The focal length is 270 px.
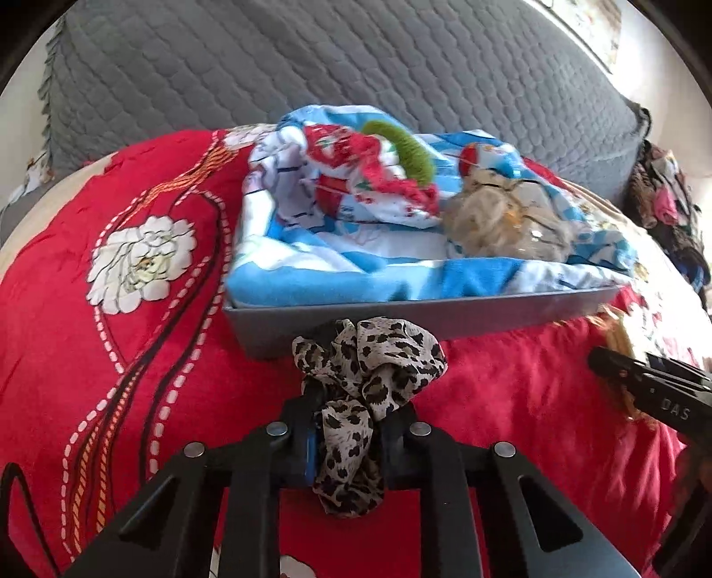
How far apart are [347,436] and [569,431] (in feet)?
0.435

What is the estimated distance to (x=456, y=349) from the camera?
0.144 metres

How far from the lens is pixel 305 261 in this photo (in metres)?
0.116

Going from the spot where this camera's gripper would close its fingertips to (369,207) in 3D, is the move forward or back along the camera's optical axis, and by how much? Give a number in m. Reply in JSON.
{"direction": "forward", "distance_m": 0.023}

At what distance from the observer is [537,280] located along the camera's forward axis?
13.0 centimetres

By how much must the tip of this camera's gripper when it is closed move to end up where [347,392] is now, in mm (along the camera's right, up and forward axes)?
(-1, 4, -38)

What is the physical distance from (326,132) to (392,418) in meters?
0.183

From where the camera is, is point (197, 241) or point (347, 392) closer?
point (347, 392)

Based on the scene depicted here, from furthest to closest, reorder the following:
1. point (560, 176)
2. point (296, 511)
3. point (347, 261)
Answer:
point (560, 176)
point (347, 261)
point (296, 511)

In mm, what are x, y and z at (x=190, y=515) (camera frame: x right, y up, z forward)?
(-37, -49, 41)

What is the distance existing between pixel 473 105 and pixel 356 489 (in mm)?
686

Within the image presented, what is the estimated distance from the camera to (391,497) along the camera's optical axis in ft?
0.299

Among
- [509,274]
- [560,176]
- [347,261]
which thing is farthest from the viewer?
[560,176]

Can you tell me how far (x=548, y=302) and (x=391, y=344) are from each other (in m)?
0.115

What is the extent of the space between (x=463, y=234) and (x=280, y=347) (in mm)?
136

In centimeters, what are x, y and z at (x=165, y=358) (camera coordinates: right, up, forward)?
(-9.3, -2.7, 11.4)

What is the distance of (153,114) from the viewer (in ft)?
1.009

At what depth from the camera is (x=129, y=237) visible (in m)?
0.148

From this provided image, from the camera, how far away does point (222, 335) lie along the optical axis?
12.9cm

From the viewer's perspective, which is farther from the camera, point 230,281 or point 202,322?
point 202,322

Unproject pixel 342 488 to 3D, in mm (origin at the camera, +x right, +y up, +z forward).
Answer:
(-3, -59, 74)

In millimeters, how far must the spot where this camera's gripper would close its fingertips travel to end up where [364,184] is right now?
101

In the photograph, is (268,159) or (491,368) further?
(268,159)

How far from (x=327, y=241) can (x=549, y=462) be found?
0.190 meters

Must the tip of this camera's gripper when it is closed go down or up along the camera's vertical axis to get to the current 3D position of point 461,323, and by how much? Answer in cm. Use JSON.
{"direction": "up", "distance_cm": 2.5}

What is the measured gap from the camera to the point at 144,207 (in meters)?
0.170

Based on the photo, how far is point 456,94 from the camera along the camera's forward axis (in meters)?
0.430
